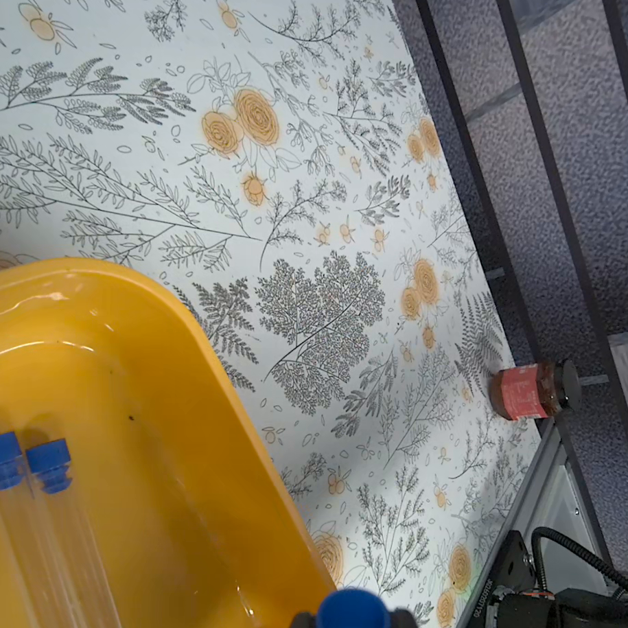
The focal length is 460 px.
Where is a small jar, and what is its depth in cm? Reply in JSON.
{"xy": [538, 389], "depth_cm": 49.2}
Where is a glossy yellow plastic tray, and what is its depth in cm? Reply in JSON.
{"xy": [48, 349], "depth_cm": 21.5}
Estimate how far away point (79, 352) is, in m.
0.225
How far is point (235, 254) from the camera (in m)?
0.307
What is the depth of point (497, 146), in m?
0.568
